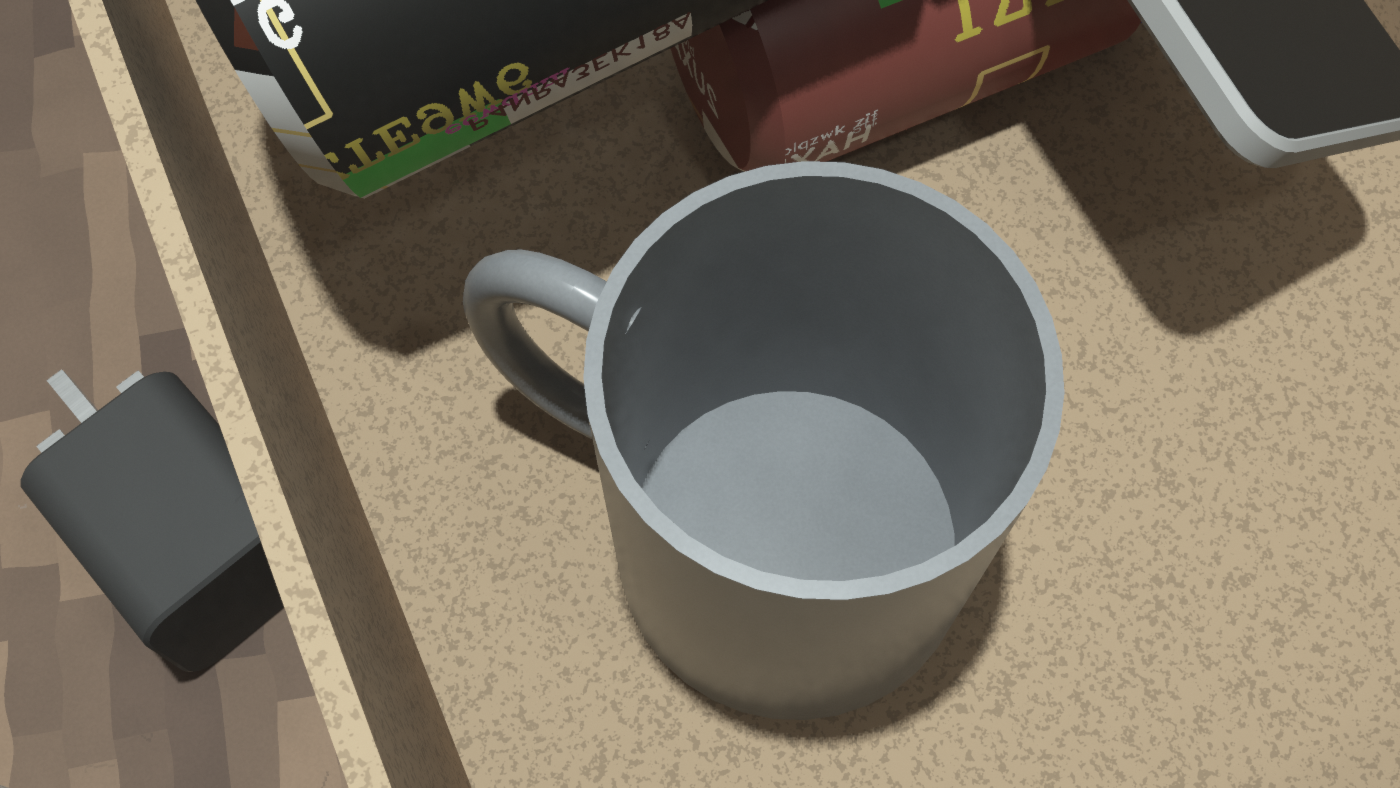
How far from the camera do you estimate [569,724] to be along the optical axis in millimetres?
318

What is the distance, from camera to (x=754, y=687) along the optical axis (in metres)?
0.29

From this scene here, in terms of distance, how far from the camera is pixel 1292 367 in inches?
13.81

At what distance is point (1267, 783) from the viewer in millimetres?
312

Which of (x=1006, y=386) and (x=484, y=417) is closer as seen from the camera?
(x=1006, y=386)

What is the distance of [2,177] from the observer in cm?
37.8

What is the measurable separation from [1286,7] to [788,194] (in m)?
0.12

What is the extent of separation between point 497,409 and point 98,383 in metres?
0.10

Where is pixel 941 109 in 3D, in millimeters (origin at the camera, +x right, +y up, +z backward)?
(58, 69, -350)

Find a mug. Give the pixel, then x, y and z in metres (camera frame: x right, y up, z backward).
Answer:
(797, 422), at (0.023, -0.007, -0.341)

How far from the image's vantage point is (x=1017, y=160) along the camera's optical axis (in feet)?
1.23

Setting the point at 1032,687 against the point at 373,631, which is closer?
the point at 373,631

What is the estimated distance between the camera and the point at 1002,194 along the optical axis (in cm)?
37.0

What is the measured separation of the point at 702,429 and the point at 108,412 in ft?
0.43

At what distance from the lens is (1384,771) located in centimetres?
31.3

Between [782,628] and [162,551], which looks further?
[162,551]

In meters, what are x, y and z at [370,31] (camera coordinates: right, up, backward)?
(-0.056, 0.062, -0.248)

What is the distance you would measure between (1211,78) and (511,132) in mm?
181
